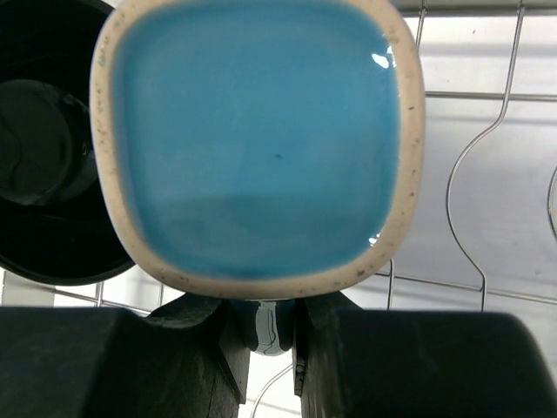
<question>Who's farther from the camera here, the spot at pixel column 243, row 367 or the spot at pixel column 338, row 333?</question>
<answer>spot at pixel column 243, row 367</answer>
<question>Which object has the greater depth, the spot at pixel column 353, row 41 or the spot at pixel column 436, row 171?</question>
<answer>spot at pixel column 436, row 171</answer>
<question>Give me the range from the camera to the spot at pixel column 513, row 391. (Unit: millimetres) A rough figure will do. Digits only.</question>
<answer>29</answer>
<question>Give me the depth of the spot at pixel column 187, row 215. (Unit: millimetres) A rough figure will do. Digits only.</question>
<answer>80</answer>
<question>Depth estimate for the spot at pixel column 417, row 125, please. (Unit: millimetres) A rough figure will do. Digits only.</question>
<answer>74</answer>
